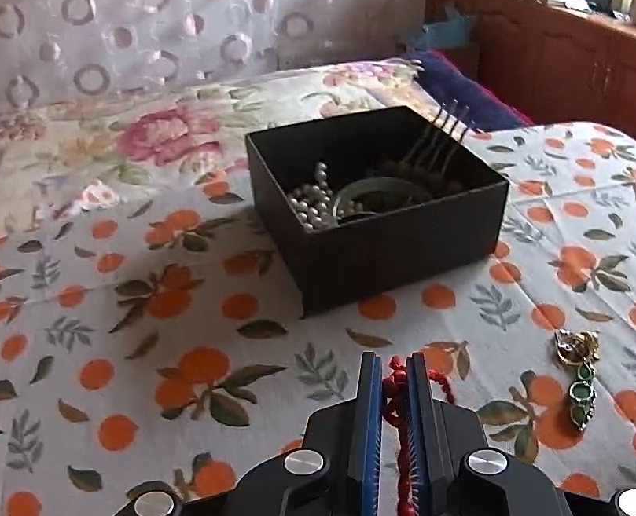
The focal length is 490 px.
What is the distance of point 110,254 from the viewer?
32.1 cm

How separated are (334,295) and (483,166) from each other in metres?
0.121

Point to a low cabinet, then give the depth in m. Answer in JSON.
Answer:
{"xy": [630, 75], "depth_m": 1.193}

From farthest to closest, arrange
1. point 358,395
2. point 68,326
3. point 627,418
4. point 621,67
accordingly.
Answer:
point 621,67
point 68,326
point 627,418
point 358,395

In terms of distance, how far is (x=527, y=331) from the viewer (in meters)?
0.250

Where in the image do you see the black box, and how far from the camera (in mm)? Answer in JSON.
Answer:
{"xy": [385, 256], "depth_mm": 262}

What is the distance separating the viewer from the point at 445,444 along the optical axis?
0.084 meters

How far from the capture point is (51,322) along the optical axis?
0.892 ft

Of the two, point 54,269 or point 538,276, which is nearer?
point 538,276

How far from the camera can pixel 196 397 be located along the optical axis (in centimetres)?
23.1

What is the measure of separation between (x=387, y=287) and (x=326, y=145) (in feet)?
0.413

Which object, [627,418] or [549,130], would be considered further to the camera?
[549,130]

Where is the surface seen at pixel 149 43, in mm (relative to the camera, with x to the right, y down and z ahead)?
(-747, -896, 1838)

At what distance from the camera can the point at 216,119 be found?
1147 millimetres

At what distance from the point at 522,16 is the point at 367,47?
0.793 meters

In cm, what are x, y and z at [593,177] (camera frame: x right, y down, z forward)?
(24.5, -7.2, 37.8)

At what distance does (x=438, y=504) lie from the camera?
71mm

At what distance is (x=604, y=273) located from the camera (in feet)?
0.924

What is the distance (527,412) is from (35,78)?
7.160 feet

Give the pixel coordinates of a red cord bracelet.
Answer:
(403, 498)
